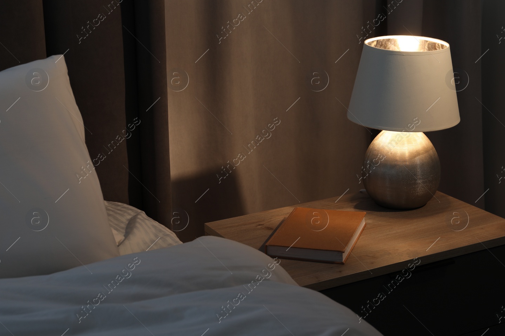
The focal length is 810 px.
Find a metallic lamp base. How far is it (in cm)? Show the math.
Location: (401, 169)
Edge pixels: (398, 131), (405, 209)
Span in pixels = sqrt((405 - 398)**2 + (209 - 131)**2) = 78 px
Actual span ~ 15.9 cm
Distance = focal length * actual span / span in pixels = 810 * 15.9 / 78 = 165.1 cm
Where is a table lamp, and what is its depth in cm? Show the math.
Location: (402, 116)
Edge pixels: (399, 208), (406, 37)
Span in pixels = sqrt((406 - 399)**2 + (208 - 37)**2) = 171 px
Actual span ~ 34.6 cm
Distance = focal length * actual span / span in pixels = 810 * 34.6 / 171 = 163.9 cm
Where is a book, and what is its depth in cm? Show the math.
Location: (317, 235)
Edge pixels: (265, 243), (365, 225)
Span in pixels = sqrt((365 - 265)**2 + (243 - 225)**2) = 102 px
Actual span ~ 19.3 cm
Distance = focal length * actual span / span in pixels = 810 * 19.3 / 102 = 153.3 cm
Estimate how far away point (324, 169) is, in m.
2.123
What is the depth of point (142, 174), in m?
1.779
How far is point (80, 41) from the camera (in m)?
1.641
